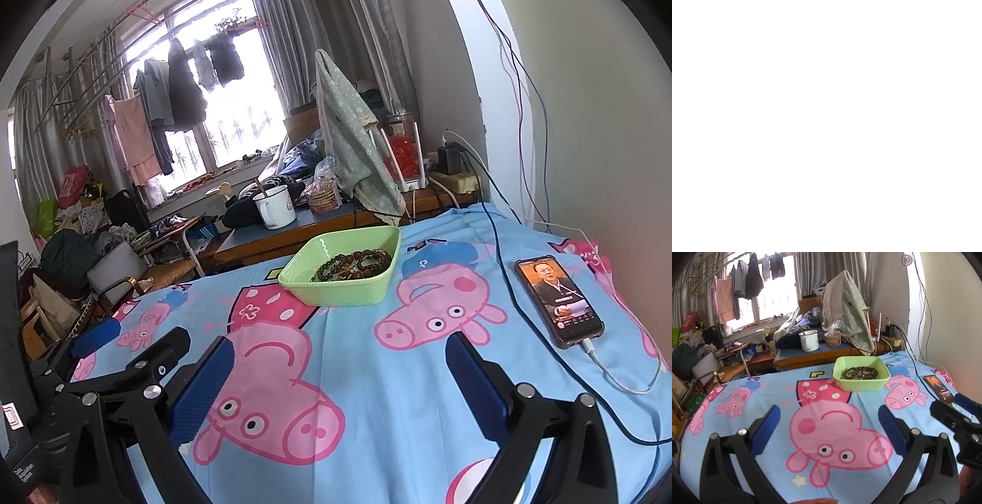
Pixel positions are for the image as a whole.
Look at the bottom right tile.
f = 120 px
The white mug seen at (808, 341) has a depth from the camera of 53 centimetres.
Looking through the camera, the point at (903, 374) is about 40 centimetres away.
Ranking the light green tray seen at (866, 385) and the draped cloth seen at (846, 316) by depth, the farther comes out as the draped cloth.
